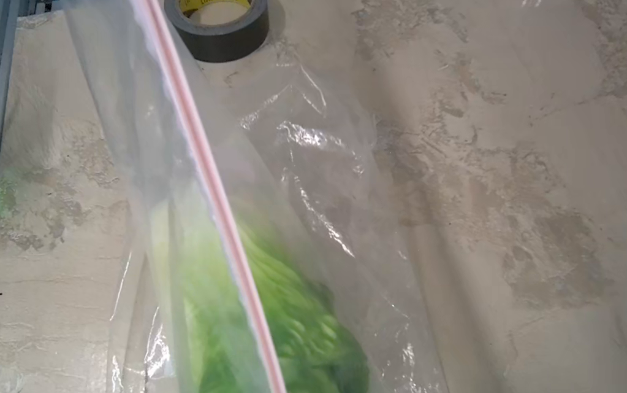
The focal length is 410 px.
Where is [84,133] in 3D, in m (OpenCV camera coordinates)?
(-0.221, -0.055, 0.391)

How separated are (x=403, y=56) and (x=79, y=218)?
1.139 ft

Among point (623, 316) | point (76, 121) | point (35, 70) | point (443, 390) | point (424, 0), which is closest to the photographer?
point (443, 390)

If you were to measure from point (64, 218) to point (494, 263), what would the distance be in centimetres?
36.1

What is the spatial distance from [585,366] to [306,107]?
0.303m

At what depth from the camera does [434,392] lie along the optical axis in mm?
283

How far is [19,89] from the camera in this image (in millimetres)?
418

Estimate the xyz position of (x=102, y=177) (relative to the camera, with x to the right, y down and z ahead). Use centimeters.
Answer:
(-19.3, -1.5, 36.7)

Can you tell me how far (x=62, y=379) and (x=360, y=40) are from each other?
15.88 inches

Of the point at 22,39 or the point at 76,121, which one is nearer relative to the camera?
the point at 76,121

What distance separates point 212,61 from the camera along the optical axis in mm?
439

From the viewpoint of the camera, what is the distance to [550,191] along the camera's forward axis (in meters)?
0.372

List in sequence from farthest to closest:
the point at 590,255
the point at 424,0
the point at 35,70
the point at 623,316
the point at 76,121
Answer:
the point at 424,0
the point at 35,70
the point at 76,121
the point at 590,255
the point at 623,316

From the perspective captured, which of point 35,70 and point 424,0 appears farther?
point 424,0

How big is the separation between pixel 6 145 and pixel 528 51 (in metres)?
0.528

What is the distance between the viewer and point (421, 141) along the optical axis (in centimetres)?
39.5

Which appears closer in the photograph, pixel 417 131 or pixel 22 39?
pixel 417 131

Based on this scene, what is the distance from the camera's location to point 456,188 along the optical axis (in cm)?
37.0

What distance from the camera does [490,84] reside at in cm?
43.3

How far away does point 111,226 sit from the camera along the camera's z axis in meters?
0.342

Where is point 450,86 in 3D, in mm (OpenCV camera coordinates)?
(134, -99, 431)

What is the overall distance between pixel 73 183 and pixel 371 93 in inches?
11.47

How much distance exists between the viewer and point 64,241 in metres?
0.334
